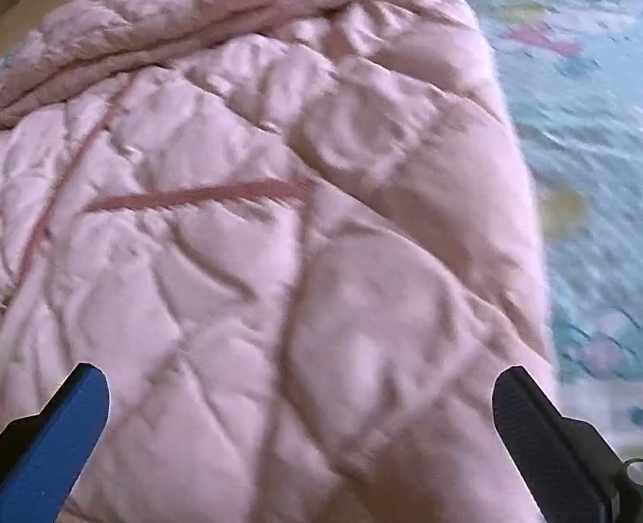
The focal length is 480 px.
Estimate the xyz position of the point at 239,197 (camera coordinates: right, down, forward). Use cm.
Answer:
(-3.6, -2.9, 21.0)

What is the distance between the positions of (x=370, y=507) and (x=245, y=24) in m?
0.322

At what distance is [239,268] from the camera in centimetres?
18.7

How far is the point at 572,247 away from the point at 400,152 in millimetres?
82

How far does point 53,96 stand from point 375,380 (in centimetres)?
41.4

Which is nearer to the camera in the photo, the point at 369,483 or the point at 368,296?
the point at 369,483

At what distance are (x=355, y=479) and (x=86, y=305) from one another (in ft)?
0.463

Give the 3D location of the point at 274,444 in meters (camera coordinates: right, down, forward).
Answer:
(-0.015, 0.059, 0.145)

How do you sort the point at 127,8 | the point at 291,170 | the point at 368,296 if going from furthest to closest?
the point at 127,8 → the point at 291,170 → the point at 368,296

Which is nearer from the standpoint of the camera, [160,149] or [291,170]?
[291,170]

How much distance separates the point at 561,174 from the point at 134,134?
245 mm

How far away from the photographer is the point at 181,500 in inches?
5.52

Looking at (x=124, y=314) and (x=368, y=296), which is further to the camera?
(x=124, y=314)

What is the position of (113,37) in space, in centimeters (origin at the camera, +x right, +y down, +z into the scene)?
(-17.3, -18.6, 34.0)

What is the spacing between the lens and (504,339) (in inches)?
5.58

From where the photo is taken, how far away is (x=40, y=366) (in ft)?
0.605

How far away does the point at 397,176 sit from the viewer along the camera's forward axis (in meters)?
0.187

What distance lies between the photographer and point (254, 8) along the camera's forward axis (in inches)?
12.30

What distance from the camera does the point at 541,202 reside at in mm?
192

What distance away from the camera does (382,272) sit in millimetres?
166

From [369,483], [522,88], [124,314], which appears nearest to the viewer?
[369,483]

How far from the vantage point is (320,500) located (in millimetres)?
131

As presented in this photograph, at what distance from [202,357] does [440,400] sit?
85mm
